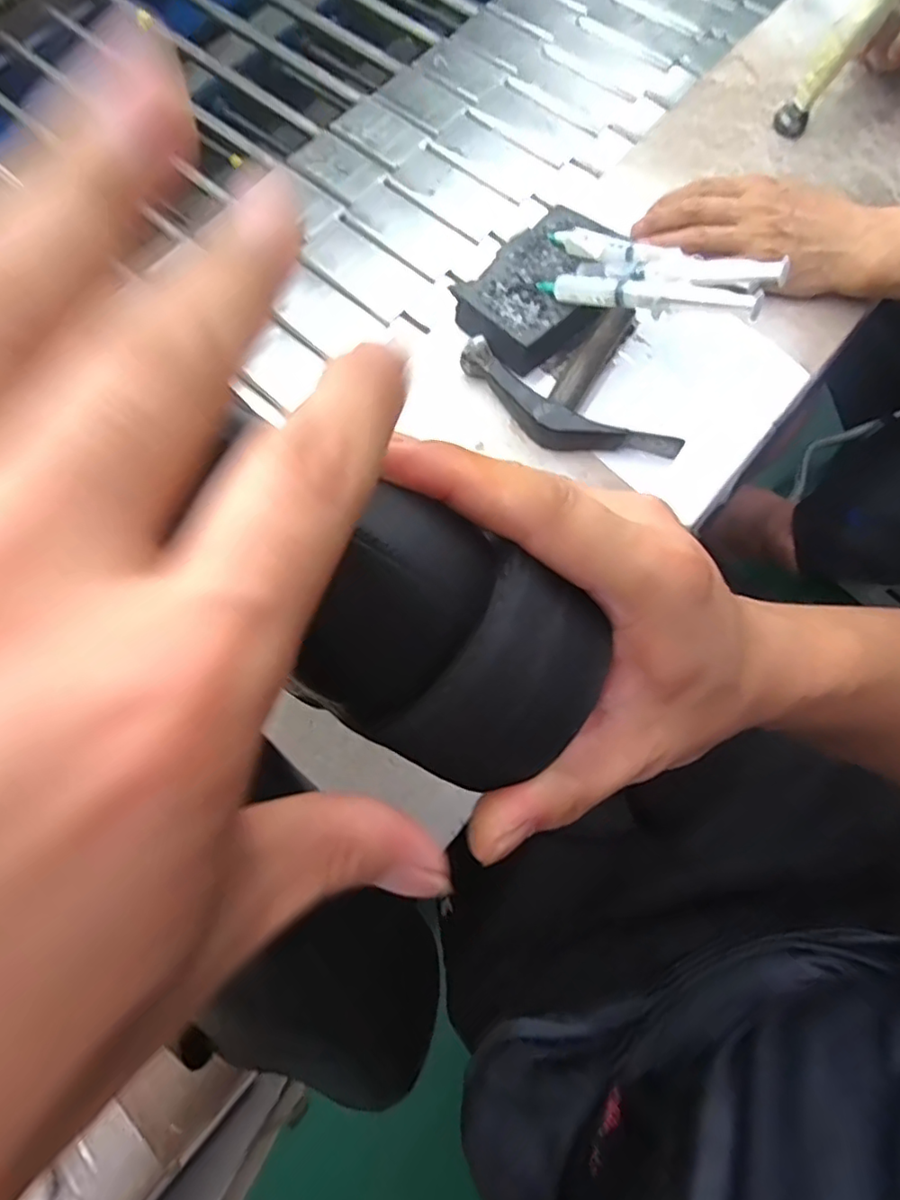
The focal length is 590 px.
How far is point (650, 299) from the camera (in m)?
0.39
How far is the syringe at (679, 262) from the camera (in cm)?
40.4
